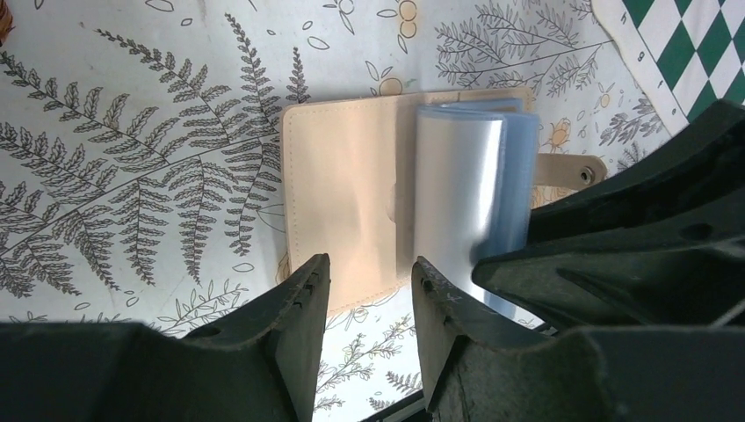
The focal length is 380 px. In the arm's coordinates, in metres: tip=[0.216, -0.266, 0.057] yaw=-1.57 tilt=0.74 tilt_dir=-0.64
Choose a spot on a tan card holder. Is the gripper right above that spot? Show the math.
Tan card holder: at (348, 138)
Spot straight below the gripper: (330, 232)
Gap right in the image ≈ 0.010 m
Gap up in the image ≈ 0.045 m
Image right, in the arm's axes = (cos(yaw), sin(yaw)) = (cos(-1.57), sin(-1.57)) = (0.001, -1.000)
Image up, in the arm's axes = (-sin(yaw), cos(yaw)) = (1.000, 0.001)
Move = gap right × image right + gap up × image up = 0.010 × (0.001, -1.000) + 0.045 × (1.000, 0.001) = (0.045, -0.010) m
Target = tip + move = (0.216, -0.266) + (0.045, -0.010) = (0.261, -0.276) m
Length of the move = √(0.045² + (-0.010)²) = 0.046 m
Lined up (within 0.02 m)? 0.046 ≥ 0.02, so no
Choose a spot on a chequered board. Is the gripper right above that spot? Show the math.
Chequered board: at (678, 37)
Spot straight below the gripper: (330, 232)
Gap right in the image ≈ 0.281 m
Gap up in the image ≈ 0.107 m
Image right, in the arm's axes = (cos(yaw), sin(yaw)) = (cos(-1.57), sin(-1.57)) = (0.001, -1.000)
Image up, in the arm's axes = (-sin(yaw), cos(yaw)) = (1.000, 0.001)
Move = gap right × image right + gap up × image up = 0.281 × (0.001, -1.000) + 0.107 × (1.000, 0.001) = (0.107, -0.281) m
Target = tip + move = (0.216, -0.266) + (0.107, -0.281) = (0.323, -0.547) m
Length of the move = √(0.107² + (-0.281)²) = 0.301 m
Lined up (within 0.02 m)? 0.301 ≥ 0.02, so no
